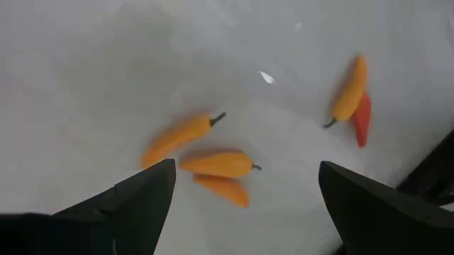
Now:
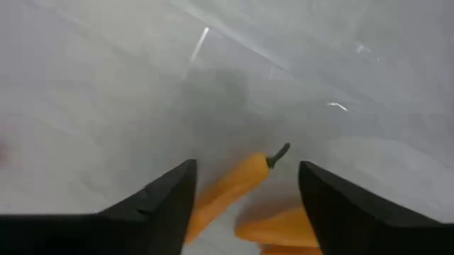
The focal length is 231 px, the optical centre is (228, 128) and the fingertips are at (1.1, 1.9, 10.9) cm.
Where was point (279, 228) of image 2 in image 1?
[212, 164]
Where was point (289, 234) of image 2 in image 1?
[217, 168]
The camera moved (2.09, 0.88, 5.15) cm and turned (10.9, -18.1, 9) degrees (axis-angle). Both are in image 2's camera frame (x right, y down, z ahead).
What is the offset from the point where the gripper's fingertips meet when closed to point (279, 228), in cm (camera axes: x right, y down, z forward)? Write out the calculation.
Same point in image 1: (212, 164)
Lens distortion: small
Corrected for the turn = (212, 164) rotated by (-10.9, 18.1, -9) degrees = (297, 209)
Parallax in y = 209 − 228 = -19 px
Pixels from centre = 209 − 128 = 81 px
Depth = (focal length × move down − pixels from centre × move ahead) ÷ parallax = (231 × 0.88 − 81 × 5.15) ÷ (-19) = (203.28 − 417.15) ÷ (-19) = -213.87 ÷ (-19) = 11.3 cm
Right of the camera = (x − centre x) × depth ÷ focal length = (279 − 228) × 11.3 ÷ 231 = 2.5 cm
Down from the camera = (y − centre y) × depth ÷ focal length = (228 − 128) × 11.3 ÷ 231 = 4.9 cm
From the fingertips = (right, down, depth) − fingertips = (2.5, 4.9, 11.3) − (1.1, 1.9, 10.9) = (1.4, 3.0, 0.4) cm
If I closed now, would that point be between the fingertips? no
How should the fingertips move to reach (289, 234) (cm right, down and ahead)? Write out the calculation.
Same point in image 1: (217, 168)
Lens distortion: small, but there's too little parallax to triangulate reliably
Depth by eye ≈ 11.0 cm
Right of the camera = (x − centre x) × depth ÷ focal length = (289 − 228) × 11.0 ÷ 231 = 2.9 cm
Down from the camera = (y − centre y) × depth ÷ focal length = (234 − 128) × 11.0 ÷ 231 = 5.0 cm
From the fingertips = (right, down, depth) − fingertips = (2.9, 5.0, 11.0) − (1.1, 1.9, 10.9) = (1.8, 3.1, 0.1) cm
If I closed now, would that point be between the fingertips? no
